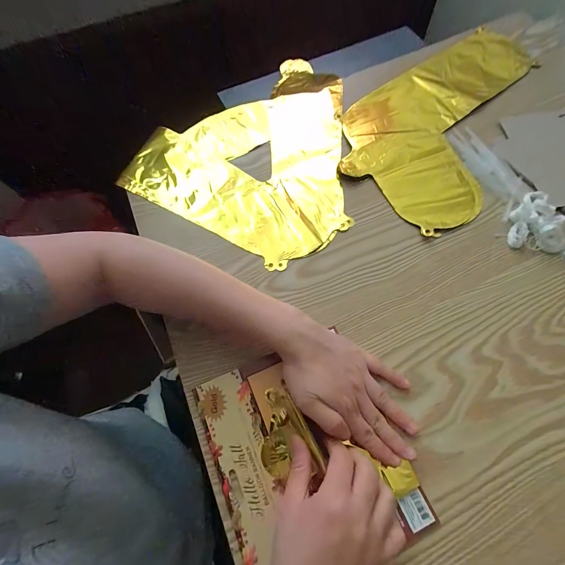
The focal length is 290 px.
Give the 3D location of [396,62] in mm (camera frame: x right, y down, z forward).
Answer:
(196, -377, 494)

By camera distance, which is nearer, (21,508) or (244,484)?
(21,508)

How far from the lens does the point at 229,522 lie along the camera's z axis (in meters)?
0.252

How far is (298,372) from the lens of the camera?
0.255 meters

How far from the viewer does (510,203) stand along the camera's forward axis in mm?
375

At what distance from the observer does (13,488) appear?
0.184 m

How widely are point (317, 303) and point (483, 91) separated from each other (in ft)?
1.486

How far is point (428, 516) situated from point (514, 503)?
7.9 cm

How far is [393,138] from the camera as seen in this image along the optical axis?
437mm

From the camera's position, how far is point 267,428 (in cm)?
28.0

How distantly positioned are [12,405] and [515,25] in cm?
90.5

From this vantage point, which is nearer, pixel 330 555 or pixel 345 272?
pixel 330 555

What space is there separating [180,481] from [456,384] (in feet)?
1.106

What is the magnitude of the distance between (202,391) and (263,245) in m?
0.184

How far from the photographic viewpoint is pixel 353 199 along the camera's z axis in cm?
39.1

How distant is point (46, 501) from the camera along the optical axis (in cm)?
20.0

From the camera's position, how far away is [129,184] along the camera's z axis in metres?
0.422

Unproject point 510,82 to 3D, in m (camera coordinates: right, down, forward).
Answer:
(0.376, -0.329, 0.472)

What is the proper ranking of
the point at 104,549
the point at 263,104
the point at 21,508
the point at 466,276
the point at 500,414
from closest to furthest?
the point at 21,508
the point at 104,549
the point at 500,414
the point at 466,276
the point at 263,104

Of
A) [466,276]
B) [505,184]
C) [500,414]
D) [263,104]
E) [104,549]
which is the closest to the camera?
[104,549]

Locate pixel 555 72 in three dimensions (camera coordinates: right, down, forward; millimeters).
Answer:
(449, -346, 471)

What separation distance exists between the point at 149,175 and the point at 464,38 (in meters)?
0.602

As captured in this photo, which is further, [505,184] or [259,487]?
[505,184]
